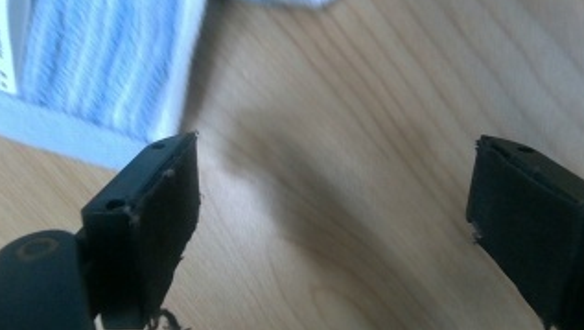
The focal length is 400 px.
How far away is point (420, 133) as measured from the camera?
119mm

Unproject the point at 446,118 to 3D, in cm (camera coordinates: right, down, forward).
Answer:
(4.6, -1.4, 11.7)

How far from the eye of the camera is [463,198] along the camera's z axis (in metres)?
0.122

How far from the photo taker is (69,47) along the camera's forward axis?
0.123 meters

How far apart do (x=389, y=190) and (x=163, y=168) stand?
72 mm

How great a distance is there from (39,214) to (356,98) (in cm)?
11.4

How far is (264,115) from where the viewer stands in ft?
0.402

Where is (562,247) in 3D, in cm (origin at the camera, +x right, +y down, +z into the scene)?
(4.6, 1.4, 6.8)

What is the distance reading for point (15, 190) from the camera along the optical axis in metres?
0.138

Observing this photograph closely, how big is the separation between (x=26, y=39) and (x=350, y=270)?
12.7 cm

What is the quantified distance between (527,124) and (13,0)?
0.157m

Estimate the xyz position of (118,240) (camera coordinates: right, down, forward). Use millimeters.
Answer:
(-28, 12, 65)

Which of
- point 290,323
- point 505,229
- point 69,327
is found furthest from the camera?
point 290,323

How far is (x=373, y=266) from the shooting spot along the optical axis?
13.0cm

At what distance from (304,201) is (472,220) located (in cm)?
4.9

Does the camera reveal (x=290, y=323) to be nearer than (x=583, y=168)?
No

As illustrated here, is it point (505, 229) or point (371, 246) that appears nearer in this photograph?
point (505, 229)

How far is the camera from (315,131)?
122 millimetres

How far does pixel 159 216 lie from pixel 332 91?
6.6cm

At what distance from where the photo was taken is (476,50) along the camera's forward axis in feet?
0.368

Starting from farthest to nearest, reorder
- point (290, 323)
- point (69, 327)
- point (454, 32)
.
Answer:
point (290, 323) > point (454, 32) > point (69, 327)

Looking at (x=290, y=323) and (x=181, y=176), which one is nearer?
(x=181, y=176)

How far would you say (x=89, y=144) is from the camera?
128 millimetres
